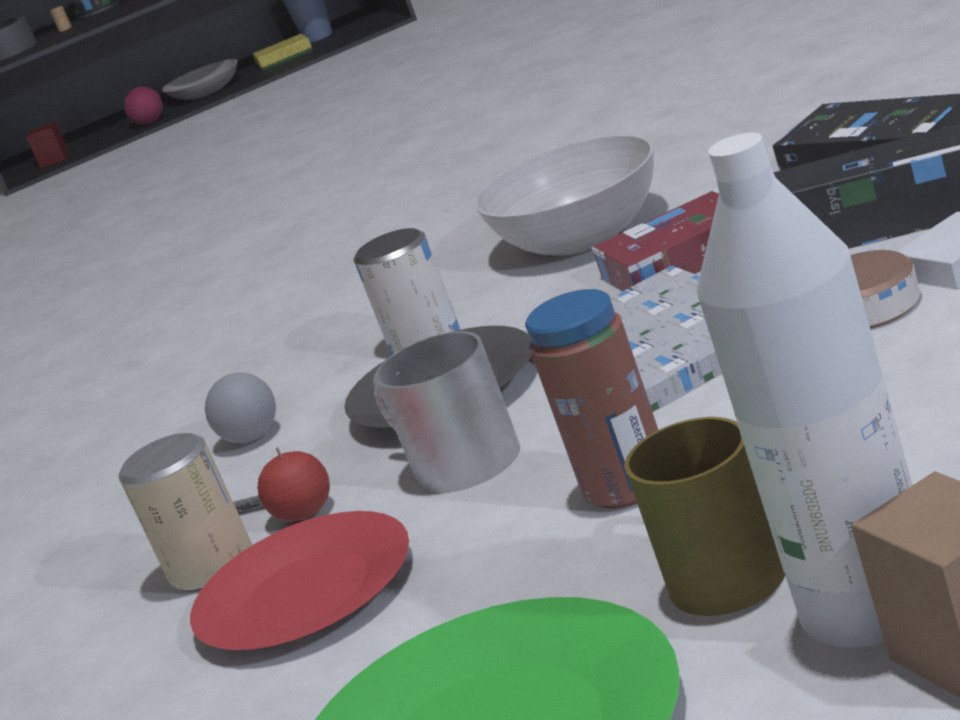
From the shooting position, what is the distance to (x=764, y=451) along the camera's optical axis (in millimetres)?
973

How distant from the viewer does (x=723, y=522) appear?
1061mm

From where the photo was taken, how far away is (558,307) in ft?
4.026

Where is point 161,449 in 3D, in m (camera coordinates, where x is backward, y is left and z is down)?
(-1.358, 0.256, 0.072)

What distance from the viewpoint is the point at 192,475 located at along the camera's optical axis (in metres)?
1.328

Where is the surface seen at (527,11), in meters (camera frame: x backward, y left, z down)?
(-2.842, -0.080, -0.586)

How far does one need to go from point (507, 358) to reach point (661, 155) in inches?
19.49

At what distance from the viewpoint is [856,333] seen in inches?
37.10

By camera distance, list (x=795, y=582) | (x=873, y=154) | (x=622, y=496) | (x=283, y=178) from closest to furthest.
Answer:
(x=795, y=582), (x=622, y=496), (x=873, y=154), (x=283, y=178)

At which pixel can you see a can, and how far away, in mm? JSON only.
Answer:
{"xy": [184, 508], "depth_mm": 1330}

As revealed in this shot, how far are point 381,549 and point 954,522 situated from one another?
1.666ft

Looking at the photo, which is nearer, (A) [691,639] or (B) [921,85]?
(A) [691,639]

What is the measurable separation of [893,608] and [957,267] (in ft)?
1.649

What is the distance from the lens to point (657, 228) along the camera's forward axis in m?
1.635

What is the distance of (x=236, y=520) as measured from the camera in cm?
136.8

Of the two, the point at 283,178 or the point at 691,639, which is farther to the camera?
the point at 283,178

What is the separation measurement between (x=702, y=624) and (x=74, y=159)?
212.5cm

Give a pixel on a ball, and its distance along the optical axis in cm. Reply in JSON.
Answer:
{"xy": [240, 407], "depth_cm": 155.9}

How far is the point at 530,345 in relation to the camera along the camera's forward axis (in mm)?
1230
